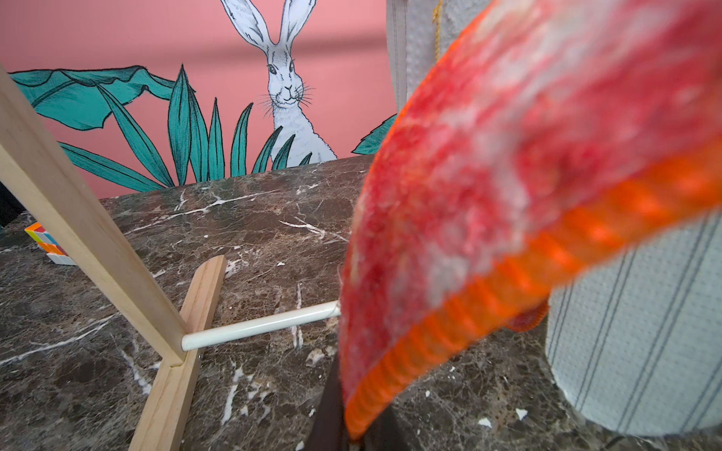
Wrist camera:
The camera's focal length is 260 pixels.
Q1. Tell which is farther away: the spot at pixel 326,171 or the spot at pixel 283,242.
A1. The spot at pixel 326,171.

Q2. Depth-wise, which is further back, the spot at pixel 330,392 or the spot at pixel 211,345?
A2. The spot at pixel 211,345.

Q3. The spot at pixel 248,315 or the spot at pixel 262,254: which one is farther away from the camera?
A3. The spot at pixel 262,254.

